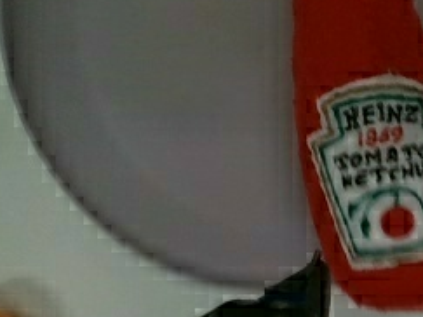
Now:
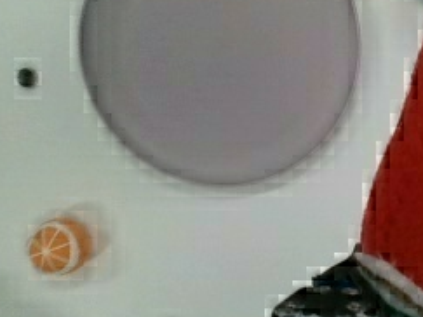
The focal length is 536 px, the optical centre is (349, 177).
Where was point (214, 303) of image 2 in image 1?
out of view
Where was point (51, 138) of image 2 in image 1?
out of view
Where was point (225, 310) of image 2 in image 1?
out of view
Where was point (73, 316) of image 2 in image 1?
out of view
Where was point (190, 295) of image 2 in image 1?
out of view
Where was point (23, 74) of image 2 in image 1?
out of view
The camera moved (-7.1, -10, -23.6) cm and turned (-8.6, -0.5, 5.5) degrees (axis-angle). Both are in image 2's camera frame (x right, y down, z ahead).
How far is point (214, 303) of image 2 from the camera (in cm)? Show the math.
Same point in image 1: out of view, so can't triangulate
Estimated depth ≈ 48.9 cm
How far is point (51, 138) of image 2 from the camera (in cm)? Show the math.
Same point in image 1: out of view, so can't triangulate
Estimated depth ≈ 48.5 cm
